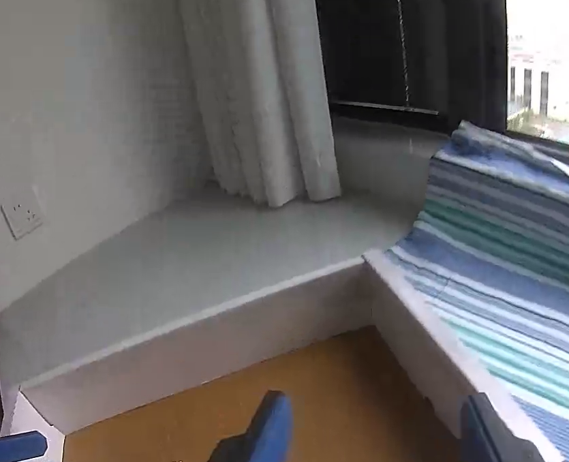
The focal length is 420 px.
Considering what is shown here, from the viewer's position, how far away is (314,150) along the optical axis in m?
0.799

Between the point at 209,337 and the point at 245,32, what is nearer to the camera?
the point at 209,337

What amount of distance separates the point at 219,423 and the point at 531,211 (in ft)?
1.634

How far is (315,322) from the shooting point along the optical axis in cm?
49.1

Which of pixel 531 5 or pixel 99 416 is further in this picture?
pixel 531 5

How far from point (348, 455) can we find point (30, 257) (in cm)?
84.7

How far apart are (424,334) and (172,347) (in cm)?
27.5

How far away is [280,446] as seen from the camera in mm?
99

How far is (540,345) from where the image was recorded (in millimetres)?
417

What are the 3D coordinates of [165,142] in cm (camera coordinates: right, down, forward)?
(-30.2, -22.1, 101.0)

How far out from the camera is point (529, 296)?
48.8 cm

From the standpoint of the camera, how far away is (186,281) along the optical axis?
2.359ft

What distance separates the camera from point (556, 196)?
495mm

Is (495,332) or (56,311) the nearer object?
(495,332)

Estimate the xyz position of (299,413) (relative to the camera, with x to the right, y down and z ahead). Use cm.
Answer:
(1.1, 19.1, 41.5)

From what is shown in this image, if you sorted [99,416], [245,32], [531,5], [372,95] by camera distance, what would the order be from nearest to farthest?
[99,416], [531,5], [245,32], [372,95]

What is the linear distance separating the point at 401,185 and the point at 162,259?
18.75 inches

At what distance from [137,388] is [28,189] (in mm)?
614

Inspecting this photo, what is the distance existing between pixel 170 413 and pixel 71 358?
27.5 cm

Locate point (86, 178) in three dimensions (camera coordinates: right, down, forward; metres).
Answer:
(-0.470, -0.131, 0.912)

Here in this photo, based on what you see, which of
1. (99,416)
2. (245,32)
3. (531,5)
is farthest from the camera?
(245,32)

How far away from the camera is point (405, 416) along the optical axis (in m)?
0.383

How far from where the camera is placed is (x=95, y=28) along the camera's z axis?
802 mm
